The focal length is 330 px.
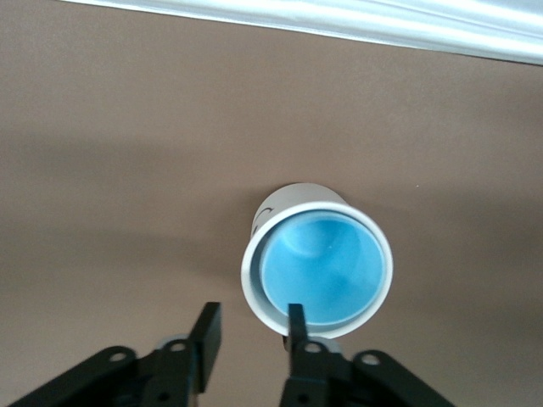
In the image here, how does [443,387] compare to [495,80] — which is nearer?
[495,80]

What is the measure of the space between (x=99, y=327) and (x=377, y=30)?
347mm

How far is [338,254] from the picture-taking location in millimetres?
263

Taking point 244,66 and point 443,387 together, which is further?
point 443,387

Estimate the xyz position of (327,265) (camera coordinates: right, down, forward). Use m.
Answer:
(0.042, 0.047, 0.262)

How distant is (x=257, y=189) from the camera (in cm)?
27.3

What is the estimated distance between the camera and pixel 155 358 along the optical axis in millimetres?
113

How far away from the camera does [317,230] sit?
275 millimetres

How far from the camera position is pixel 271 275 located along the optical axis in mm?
208

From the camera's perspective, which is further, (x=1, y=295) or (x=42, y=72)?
(x=1, y=295)

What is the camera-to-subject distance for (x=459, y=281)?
299 mm

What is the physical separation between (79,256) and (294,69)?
0.790 feet

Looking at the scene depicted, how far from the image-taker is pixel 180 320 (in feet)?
0.997

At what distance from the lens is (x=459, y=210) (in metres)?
0.281

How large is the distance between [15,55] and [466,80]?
0.343m

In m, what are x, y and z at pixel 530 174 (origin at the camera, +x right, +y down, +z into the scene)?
(0.216, -0.028, 0.274)

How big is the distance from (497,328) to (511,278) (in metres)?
0.053

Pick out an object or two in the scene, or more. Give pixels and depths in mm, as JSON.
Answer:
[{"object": "white mug", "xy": [264, 300], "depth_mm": 202}, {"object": "blue cup", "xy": [322, 271], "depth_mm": 257}]
